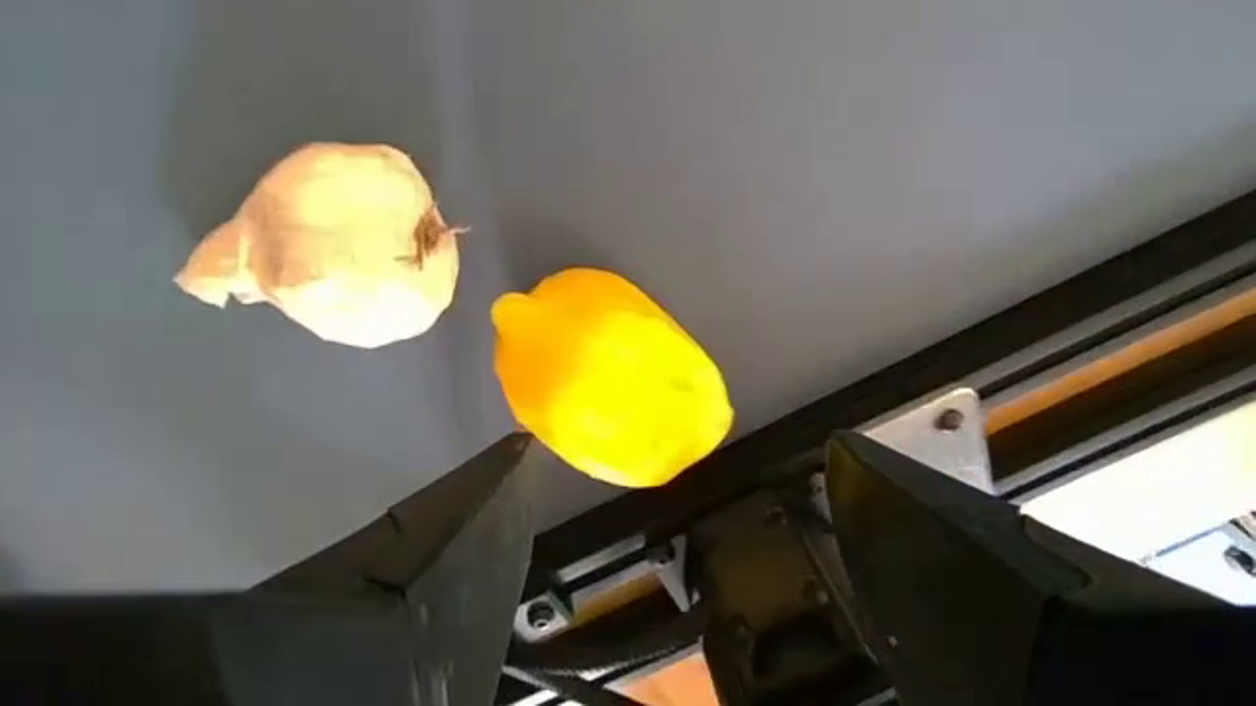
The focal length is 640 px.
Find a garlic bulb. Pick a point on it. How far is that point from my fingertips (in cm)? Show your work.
Where the fingertips would meet: at (689, 461), depth ≈ 10.9 cm
Garlic bulb: at (334, 248), depth ≈ 12.2 cm
Forward = object depth − fingertip depth = 12.2 − 10.9 = 1.3 cm
Right of the fingertips ≈ -6.7 cm
Down from the fingertips ≈ -3.9 cm
Straight-line distance = √(forward² + right² + down²) = √(1.3² + (-6.7)² + (-3.9)²) = 7.9 cm
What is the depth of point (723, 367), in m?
0.191
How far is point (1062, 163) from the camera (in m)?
0.173
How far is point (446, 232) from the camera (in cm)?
13.0
